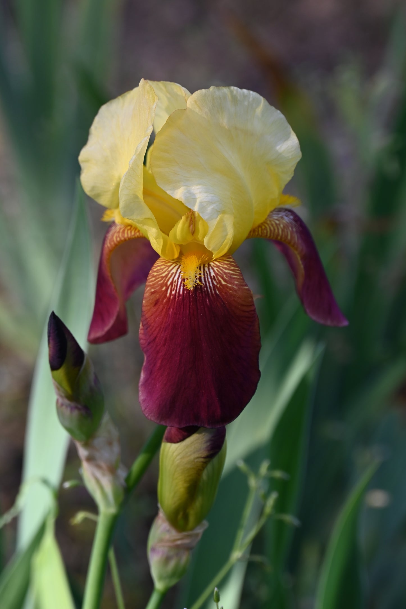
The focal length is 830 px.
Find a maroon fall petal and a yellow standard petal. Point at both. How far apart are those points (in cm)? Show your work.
Maroon fall petal: at (198, 346), depth ≈ 29.4 cm
Yellow standard petal: at (146, 187), depth ≈ 33.2 cm
Difference in the image plane ≈ 6.5 cm
Depth difference = 33.2 - 29.4 = 3.8 cm
Total distance = √(difference in the image plane² + depth difference²) = √(6.5² + 3.8²) = 7.5 cm
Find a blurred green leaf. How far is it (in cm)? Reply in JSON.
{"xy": [42, 389], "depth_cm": 41.7}
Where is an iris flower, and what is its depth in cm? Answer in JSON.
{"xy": [195, 240], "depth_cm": 32.3}
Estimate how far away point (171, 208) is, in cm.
33.3
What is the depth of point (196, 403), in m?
0.29
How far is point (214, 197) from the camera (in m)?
0.31
